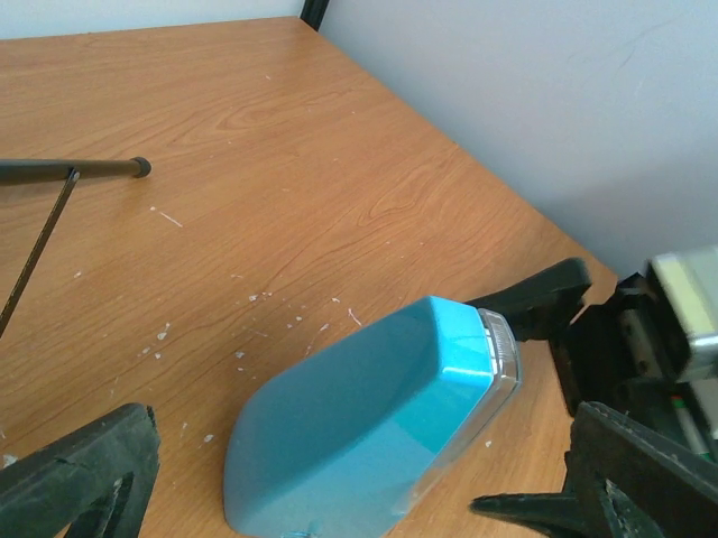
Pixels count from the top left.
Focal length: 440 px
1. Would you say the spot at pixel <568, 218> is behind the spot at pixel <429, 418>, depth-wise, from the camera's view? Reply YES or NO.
YES
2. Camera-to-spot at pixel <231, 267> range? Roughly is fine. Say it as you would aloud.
thirty-nine centimetres
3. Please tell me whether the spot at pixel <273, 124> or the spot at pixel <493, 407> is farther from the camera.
the spot at pixel <273, 124>
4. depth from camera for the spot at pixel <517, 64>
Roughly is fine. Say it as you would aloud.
sixty-six centimetres
